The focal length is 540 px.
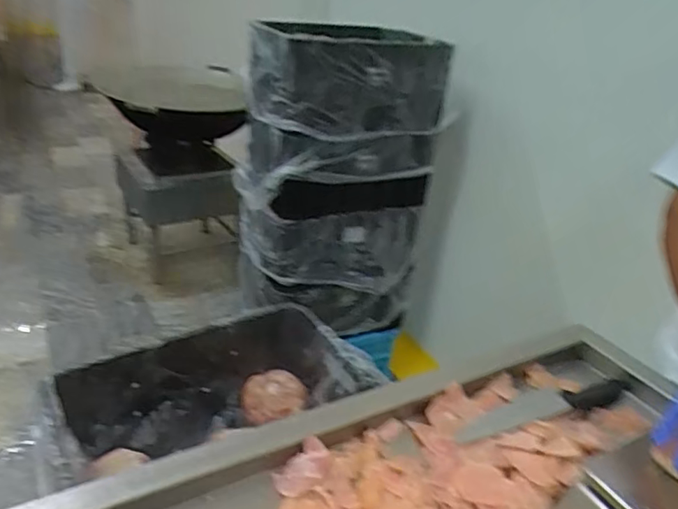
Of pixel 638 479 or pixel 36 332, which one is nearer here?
pixel 638 479

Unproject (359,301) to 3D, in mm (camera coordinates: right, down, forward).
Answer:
(67, 151, 1736)

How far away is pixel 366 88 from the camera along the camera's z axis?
1.596 meters

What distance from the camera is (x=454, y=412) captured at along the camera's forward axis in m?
0.795

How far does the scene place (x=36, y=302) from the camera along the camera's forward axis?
94.24 inches

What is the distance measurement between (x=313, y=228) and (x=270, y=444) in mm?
1007

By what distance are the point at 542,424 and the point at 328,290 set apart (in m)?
0.993

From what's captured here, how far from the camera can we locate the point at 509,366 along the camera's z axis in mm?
865

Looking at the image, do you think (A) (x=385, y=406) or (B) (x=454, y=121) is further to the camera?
(B) (x=454, y=121)

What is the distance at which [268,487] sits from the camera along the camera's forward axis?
2.191 feet

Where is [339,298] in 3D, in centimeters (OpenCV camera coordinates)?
(0.2, 13.8, 171.4)

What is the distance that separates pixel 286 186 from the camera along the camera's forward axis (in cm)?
152.6

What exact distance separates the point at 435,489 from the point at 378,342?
1.255m

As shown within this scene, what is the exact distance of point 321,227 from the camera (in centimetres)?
164.0

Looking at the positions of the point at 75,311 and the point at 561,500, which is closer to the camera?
the point at 561,500

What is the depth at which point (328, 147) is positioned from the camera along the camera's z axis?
58.62 inches

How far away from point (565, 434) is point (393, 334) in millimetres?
1201

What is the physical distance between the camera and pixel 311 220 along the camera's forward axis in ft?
5.314

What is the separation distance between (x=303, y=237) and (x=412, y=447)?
2.867 ft

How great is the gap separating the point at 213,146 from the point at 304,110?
1273 mm

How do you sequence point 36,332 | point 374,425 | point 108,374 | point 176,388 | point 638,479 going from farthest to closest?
point 36,332 > point 176,388 > point 108,374 > point 374,425 > point 638,479

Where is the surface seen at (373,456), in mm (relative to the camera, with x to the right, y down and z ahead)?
(46, 264, 705)

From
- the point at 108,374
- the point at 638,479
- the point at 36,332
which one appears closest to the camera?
the point at 638,479
